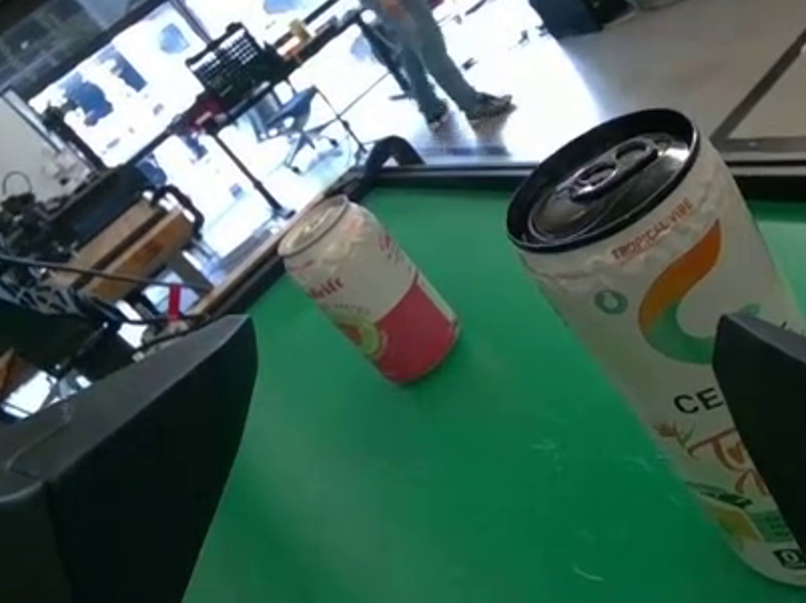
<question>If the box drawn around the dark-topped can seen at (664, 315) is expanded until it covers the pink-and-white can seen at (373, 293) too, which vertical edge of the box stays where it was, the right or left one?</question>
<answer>right</answer>
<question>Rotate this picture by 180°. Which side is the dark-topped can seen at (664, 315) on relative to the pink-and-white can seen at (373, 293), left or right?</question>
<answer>left</answer>
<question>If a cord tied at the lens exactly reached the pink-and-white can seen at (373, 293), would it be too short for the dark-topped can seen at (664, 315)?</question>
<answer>no</answer>
